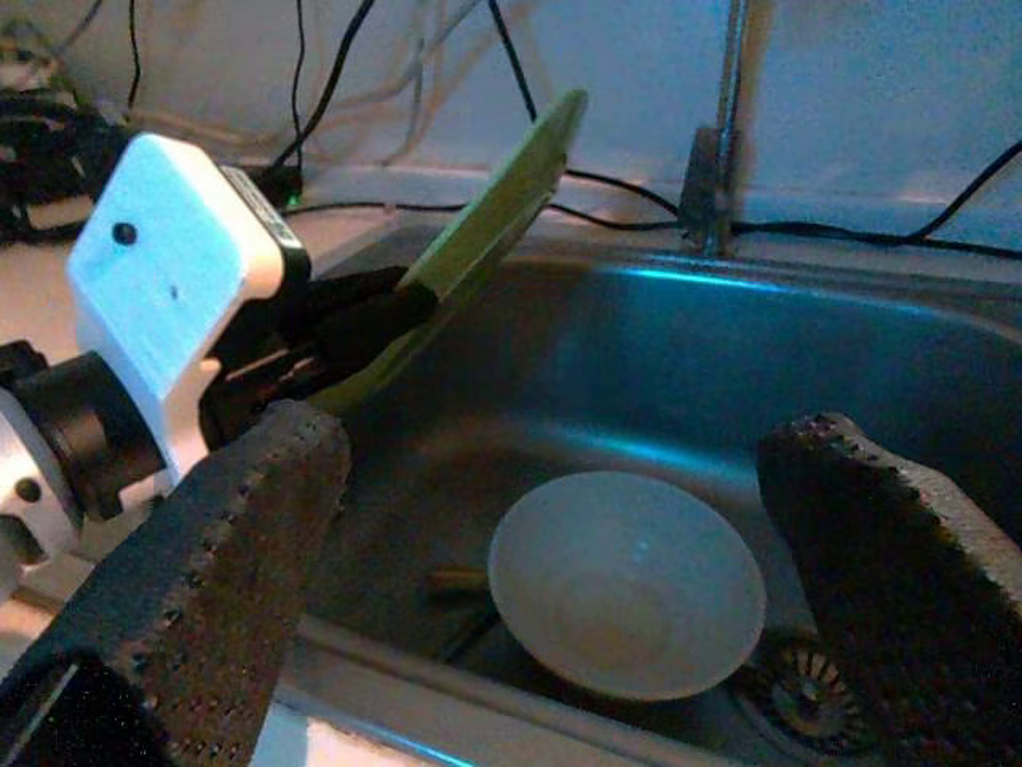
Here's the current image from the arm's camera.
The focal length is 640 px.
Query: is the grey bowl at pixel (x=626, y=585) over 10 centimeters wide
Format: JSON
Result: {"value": true}
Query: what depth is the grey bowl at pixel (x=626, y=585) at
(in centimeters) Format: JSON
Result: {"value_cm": 41.3}
